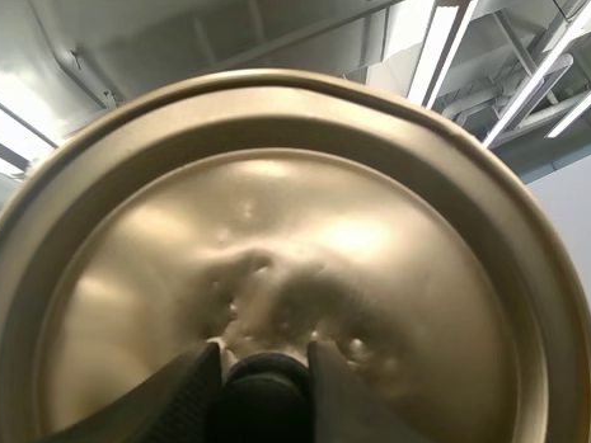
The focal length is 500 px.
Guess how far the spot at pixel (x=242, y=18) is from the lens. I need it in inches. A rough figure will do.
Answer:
That's 87 in.
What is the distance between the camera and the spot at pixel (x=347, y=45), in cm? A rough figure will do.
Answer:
Roughly 251 cm from the viewpoint.
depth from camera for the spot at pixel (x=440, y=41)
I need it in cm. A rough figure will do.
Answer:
The camera is 131 cm from the spot at pixel (x=440, y=41).
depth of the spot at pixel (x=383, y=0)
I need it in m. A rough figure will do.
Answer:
Maybe 2.31 m.
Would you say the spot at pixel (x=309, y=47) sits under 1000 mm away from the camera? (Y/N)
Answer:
N
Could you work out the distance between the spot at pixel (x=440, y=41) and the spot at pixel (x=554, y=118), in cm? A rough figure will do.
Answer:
Somewhere around 392 cm.
